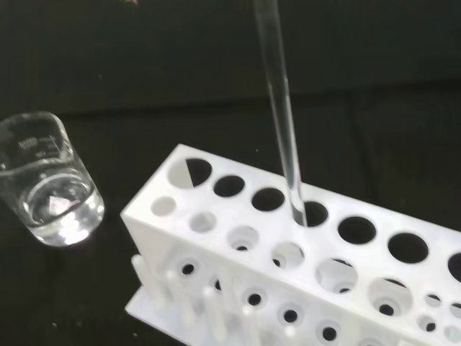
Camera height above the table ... 30.7 centimetres.
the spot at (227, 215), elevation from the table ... 8.7 centimetres.
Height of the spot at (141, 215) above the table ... 8.6 centimetres.
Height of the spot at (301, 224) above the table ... 8.8 centimetres.
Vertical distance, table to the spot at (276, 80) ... 19.3 centimetres.
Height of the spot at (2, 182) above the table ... 8.5 centimetres.
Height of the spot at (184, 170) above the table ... 7.9 centimetres.
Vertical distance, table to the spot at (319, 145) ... 0.0 centimetres.
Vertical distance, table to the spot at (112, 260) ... 0.0 centimetres.
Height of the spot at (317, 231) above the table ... 8.7 centimetres.
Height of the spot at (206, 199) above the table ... 8.7 centimetres.
